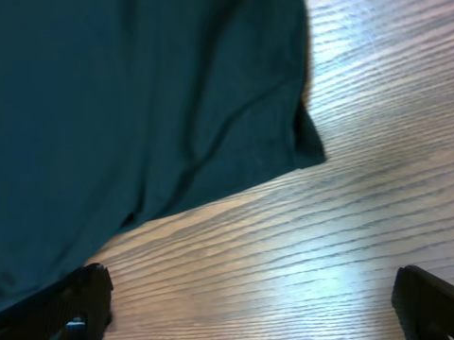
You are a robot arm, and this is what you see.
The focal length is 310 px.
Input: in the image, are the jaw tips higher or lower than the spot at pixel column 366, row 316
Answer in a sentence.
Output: The jaw tips are higher in the image.
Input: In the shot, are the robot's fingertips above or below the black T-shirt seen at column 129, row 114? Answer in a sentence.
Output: In the shot, the robot's fingertips are below the black T-shirt seen at column 129, row 114.
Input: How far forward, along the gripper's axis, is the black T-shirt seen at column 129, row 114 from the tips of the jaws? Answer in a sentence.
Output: It's 0.209 metres.
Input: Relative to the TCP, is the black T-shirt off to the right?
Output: no
